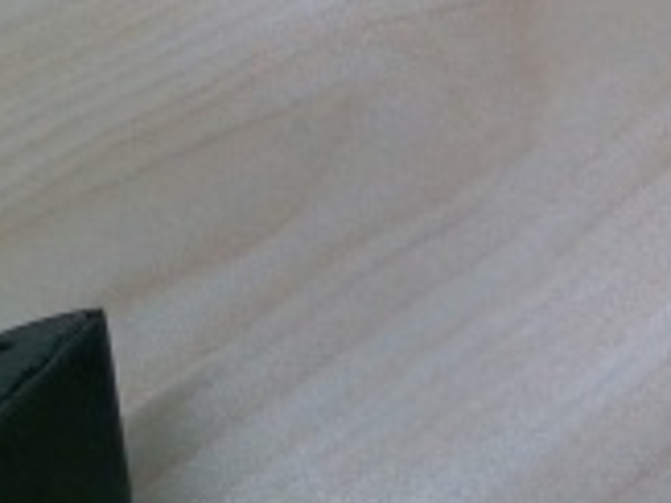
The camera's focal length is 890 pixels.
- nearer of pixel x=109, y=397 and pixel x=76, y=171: pixel x=109, y=397
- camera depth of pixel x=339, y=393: 11 centimeters
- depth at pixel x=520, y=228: 11 centimeters
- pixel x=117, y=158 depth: 13 centimeters
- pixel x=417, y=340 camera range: 11 centimeters
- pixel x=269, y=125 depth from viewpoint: 13 centimeters
